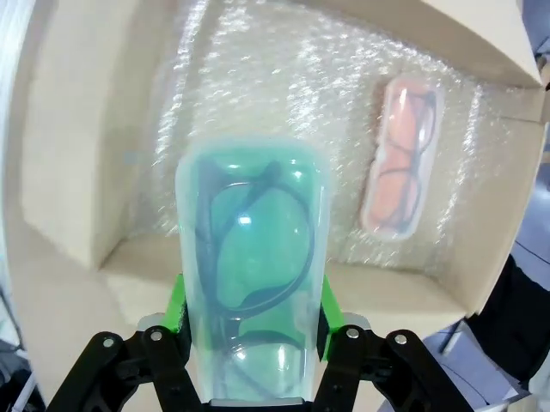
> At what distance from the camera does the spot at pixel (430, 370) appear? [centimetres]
8.0 centimeters
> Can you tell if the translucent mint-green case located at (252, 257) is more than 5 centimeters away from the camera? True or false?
true
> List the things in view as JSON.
["green glasses case", "orange-pink glasses case", "eyeglasses", "cardboard box", "bubble wrap", "gripper"]
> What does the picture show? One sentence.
A gripper holds a translucent green case with glasses inside over a cardboard box lined with bubble wrap, where a similar orange-pink case lies.
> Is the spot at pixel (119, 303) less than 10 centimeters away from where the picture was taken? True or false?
false
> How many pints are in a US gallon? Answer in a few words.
Eight pints
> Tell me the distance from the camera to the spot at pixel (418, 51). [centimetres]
25.8 centimeters
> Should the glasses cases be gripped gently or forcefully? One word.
Gently
